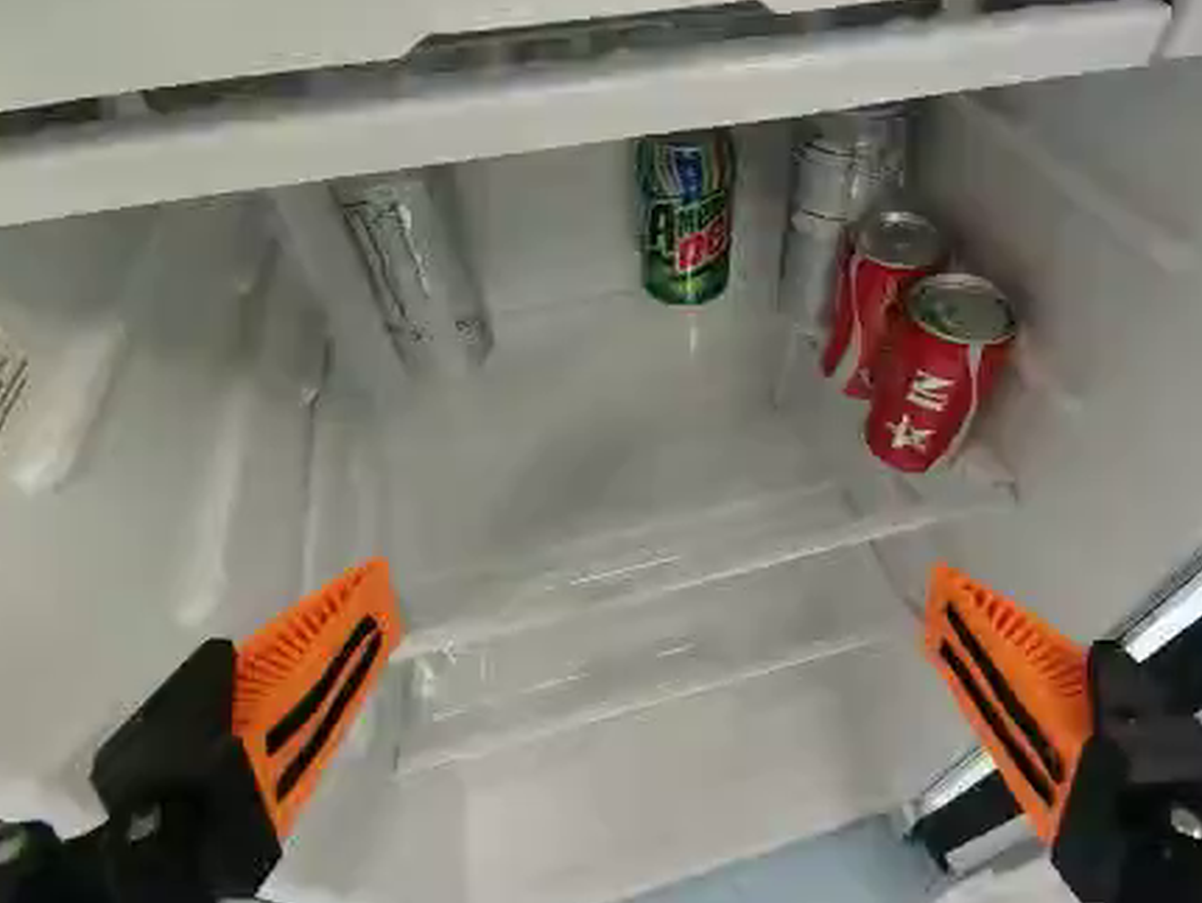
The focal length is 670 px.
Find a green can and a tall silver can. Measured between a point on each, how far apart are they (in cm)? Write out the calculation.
Green can: pixel (686, 171), depth ≈ 41.1 cm
Tall silver can: pixel (395, 213), depth ≈ 35.1 cm
Offset in the image plane ≈ 16.3 cm
Depth offset = 41.1 - 35.1 = 6.0 cm
Straight-line distance = √(offset in the image plane² + depth offset²) = √(16.3² + 6.0²) = 17.4 cm
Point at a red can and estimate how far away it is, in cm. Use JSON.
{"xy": [949, 342], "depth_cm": 31.9}
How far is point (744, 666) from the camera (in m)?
0.495
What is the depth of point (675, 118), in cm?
17.8
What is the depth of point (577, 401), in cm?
57.0
